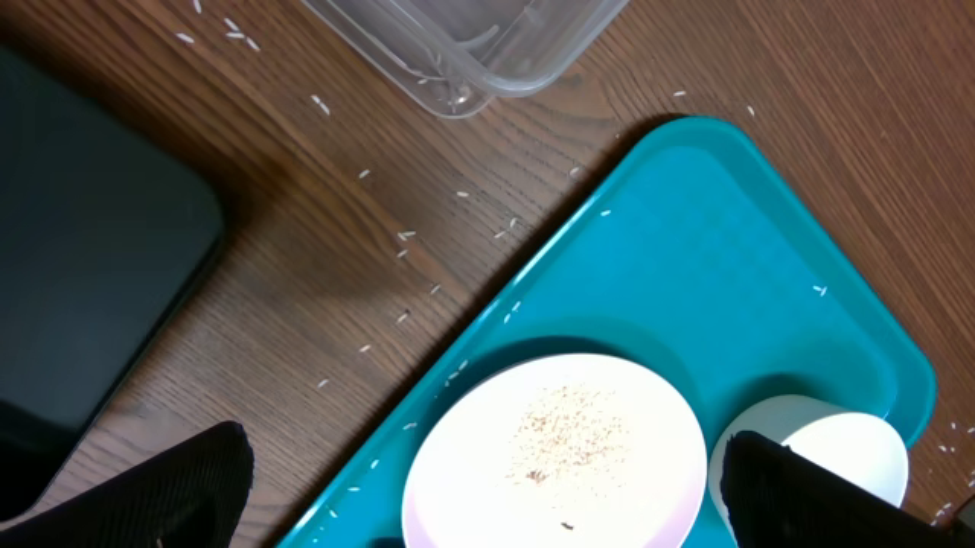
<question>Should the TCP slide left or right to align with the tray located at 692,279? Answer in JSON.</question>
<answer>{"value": "right"}</answer>
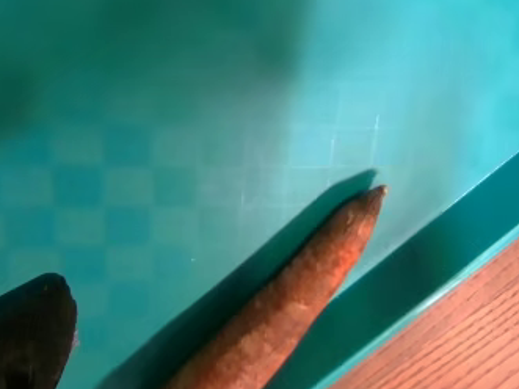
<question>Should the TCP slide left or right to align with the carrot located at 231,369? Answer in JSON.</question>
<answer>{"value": "left"}</answer>
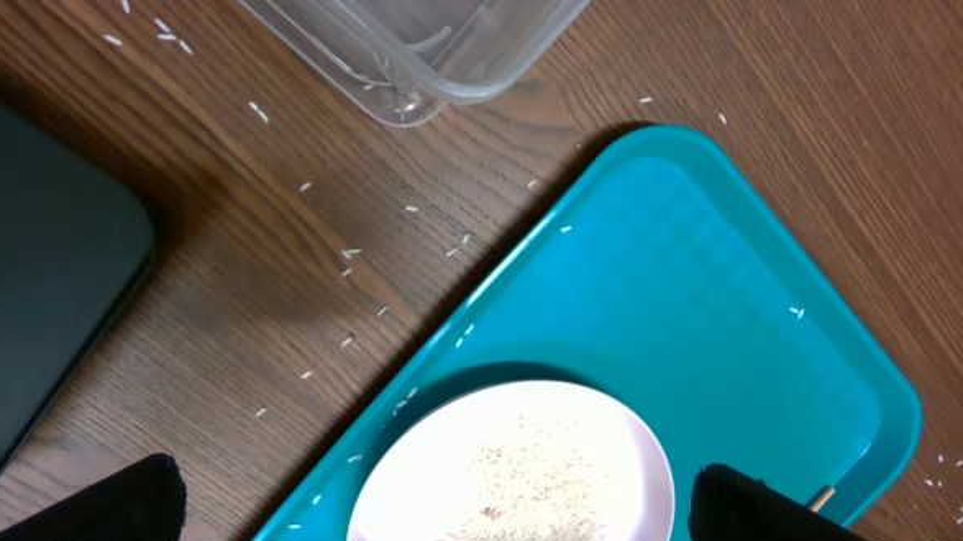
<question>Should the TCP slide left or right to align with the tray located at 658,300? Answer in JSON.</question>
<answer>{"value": "right"}</answer>
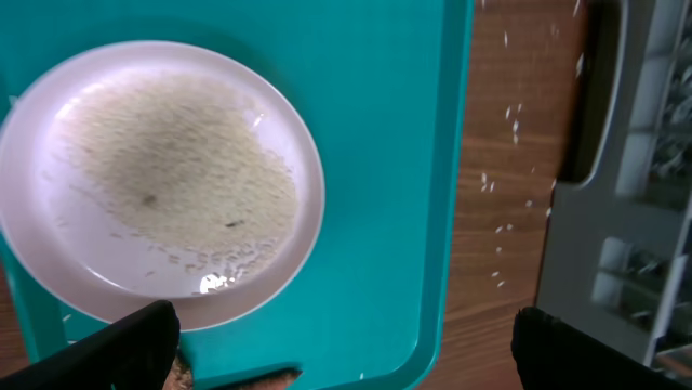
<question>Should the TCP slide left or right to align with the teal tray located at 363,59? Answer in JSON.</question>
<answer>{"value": "right"}</answer>
